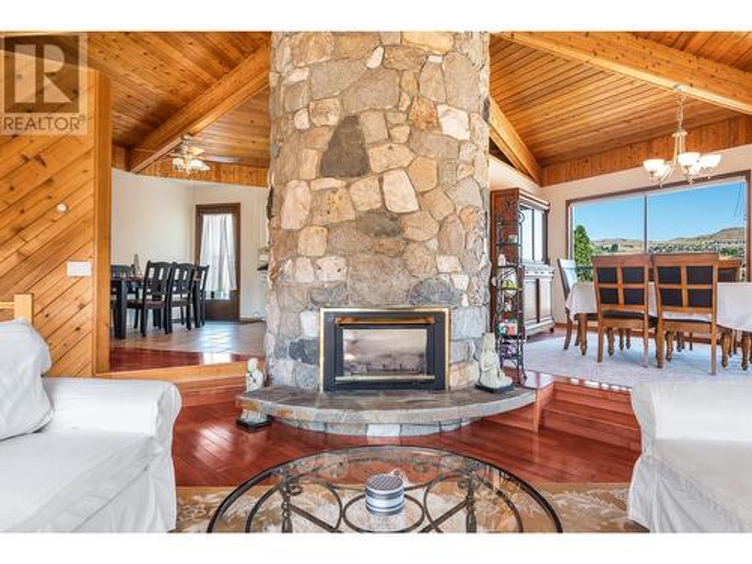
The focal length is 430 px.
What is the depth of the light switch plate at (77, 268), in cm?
346.7
